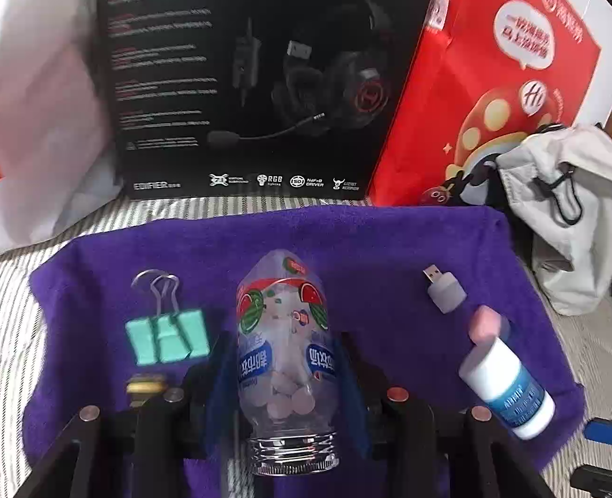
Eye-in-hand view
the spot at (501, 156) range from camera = 188 millimeters
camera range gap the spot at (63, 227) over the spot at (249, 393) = 84 millimeters
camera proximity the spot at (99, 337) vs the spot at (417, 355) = the spot at (99, 337)
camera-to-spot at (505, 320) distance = 173 millimeters
